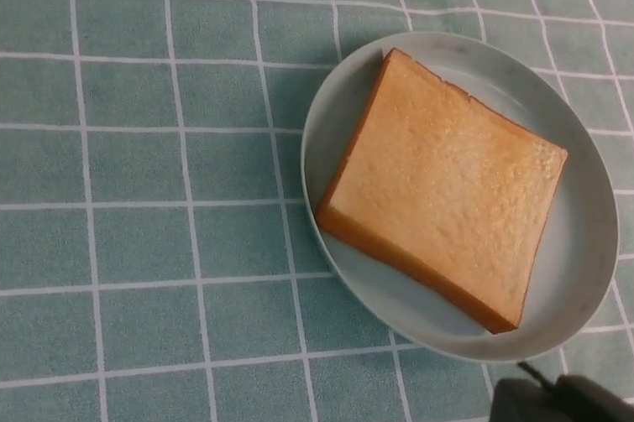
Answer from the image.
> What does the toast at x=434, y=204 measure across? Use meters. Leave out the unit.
0.113
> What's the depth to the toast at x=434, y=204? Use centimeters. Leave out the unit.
37.7
